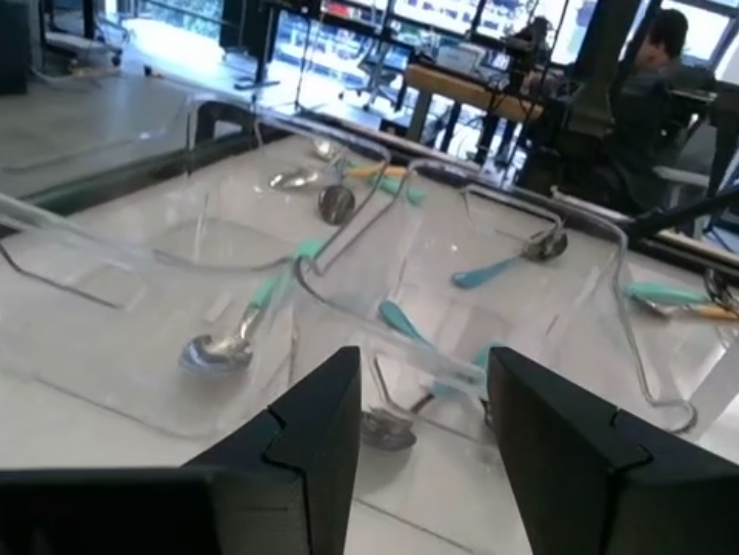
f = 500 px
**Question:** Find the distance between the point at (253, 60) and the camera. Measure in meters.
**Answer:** 4.56 m

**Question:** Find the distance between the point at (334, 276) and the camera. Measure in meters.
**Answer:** 0.41 m

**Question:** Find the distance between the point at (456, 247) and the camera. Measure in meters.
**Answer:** 0.53 m

